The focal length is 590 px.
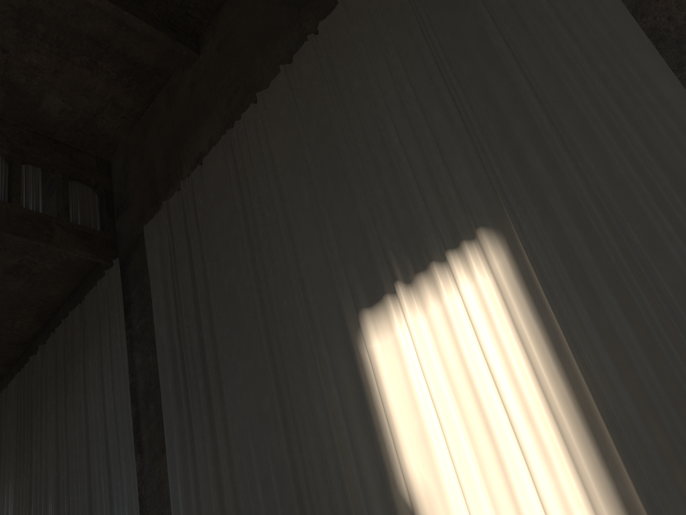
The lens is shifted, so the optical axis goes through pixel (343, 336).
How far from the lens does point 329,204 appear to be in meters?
7.15

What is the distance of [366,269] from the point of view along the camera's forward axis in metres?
6.57

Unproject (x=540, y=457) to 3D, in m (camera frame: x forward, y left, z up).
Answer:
(4.81, -1.62, -0.98)

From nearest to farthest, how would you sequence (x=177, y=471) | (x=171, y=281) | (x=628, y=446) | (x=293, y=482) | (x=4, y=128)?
(x=628, y=446) → (x=293, y=482) → (x=177, y=471) → (x=171, y=281) → (x=4, y=128)

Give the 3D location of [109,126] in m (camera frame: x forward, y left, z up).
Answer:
(12.05, 4.78, 4.31)

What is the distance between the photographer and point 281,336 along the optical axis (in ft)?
24.4

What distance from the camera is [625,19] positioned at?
4991 millimetres

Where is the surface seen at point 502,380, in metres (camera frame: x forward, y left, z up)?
(5.14, -1.40, -0.38)

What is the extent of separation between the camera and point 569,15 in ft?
17.5

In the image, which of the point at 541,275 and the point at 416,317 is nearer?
the point at 541,275

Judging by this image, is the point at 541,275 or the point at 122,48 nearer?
the point at 541,275

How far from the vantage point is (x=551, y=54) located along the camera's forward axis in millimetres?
5382

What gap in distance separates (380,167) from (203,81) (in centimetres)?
541

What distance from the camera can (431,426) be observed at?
18.4 ft

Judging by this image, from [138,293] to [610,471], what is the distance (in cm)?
874

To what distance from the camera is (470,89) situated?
6.00 metres

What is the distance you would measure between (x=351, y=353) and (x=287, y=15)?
5.70m

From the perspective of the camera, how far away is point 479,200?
5.70 m

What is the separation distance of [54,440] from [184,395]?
4.69 meters

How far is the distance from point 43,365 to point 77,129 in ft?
16.7

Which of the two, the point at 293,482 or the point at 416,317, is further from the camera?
the point at 293,482

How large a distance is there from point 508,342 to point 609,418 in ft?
3.58

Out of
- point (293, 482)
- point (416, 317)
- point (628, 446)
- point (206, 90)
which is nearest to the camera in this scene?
point (628, 446)
